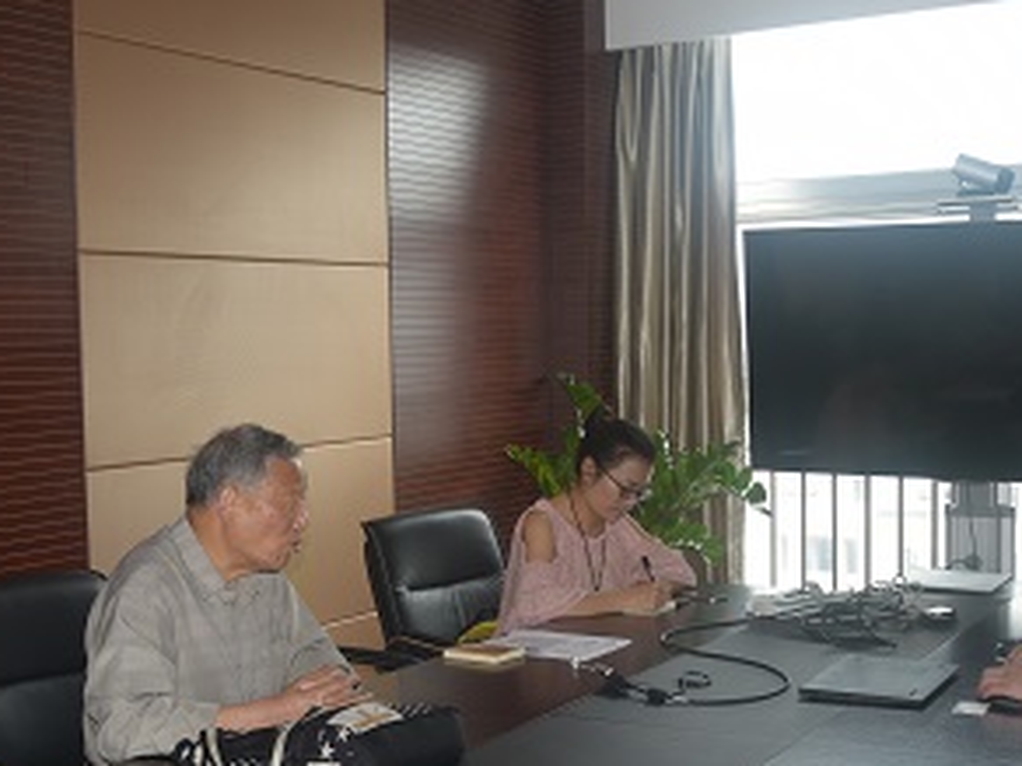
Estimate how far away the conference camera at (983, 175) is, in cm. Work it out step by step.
Endpoints: (951, 170), (1012, 189)
True size ≈ 18.0 cm
Apparent size = √((1012 − 951)² + (189 − 170)²) = 64 px
Focal length ≈ 1570 px
Depth = focal length × true size ÷ apparent size = 1570 × 18.0 ÷ 64 = 441.6 cm
